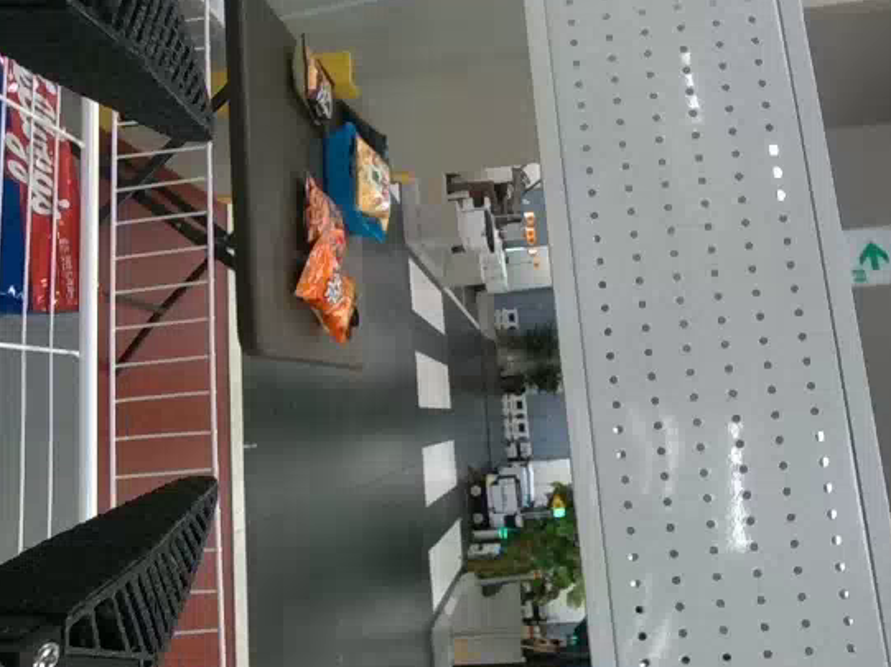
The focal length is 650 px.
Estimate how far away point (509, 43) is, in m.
1.742
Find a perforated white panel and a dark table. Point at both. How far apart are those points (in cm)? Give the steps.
Perforated white panel: at (699, 328), depth ≈ 42.5 cm
Dark table: at (270, 261), depth ≈ 124.0 cm
Difference across the image ≈ 54.6 cm
Depth difference = 124.0 − 42.5 = 81.5 cm
Distance = √(difference across the image² + depth difference²) = √(54.6² + 81.5²) = 98.1 cm
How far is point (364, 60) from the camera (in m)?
1.792
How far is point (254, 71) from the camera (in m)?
1.266
